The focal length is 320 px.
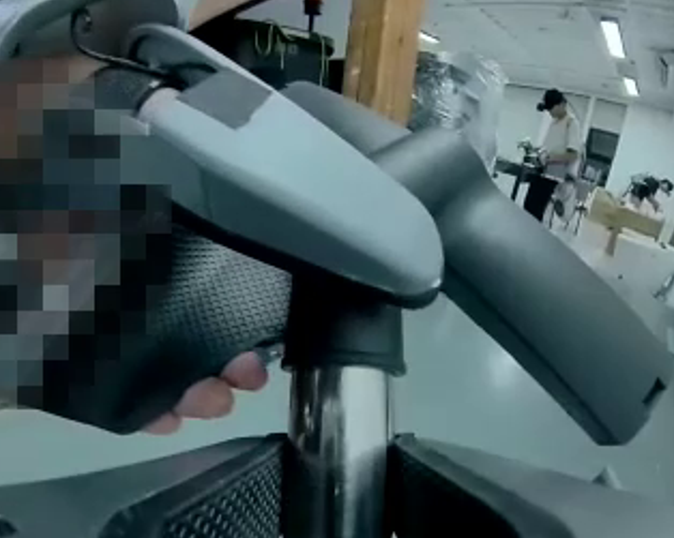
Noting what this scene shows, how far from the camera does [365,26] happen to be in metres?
0.798

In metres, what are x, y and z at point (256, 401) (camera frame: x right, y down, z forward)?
(-0.225, 0.371, 0.846)

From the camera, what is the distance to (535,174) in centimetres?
278.0

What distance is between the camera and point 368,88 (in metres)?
0.860

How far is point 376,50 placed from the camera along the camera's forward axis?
79.5 centimetres

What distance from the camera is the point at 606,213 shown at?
17.559 ft

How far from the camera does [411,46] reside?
826 mm

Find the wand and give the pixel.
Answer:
[331, 513]

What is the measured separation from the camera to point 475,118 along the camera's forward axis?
1.347m

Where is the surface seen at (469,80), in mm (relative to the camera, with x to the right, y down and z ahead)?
(581, -837, 1243)

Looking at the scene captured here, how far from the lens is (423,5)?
0.779 m
